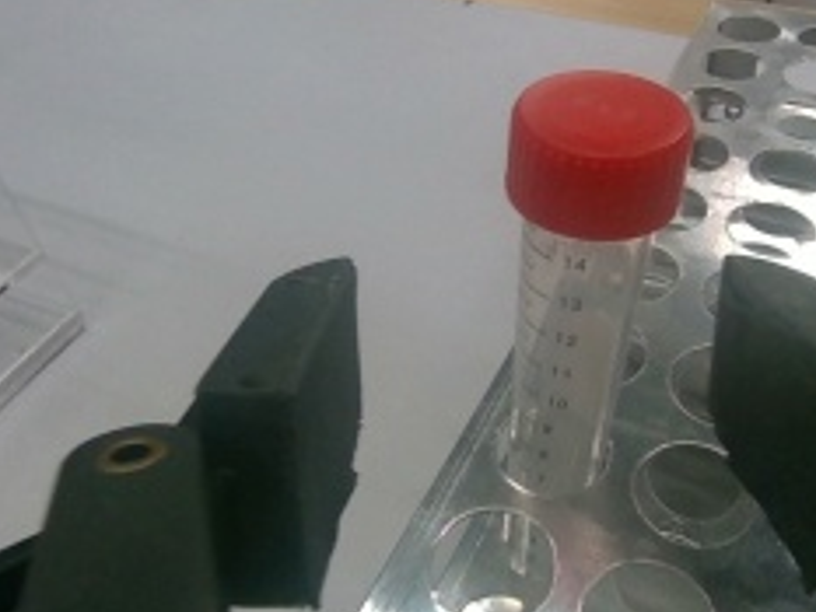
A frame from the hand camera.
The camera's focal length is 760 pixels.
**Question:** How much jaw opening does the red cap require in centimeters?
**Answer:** Somewhere near 2.0 cm.

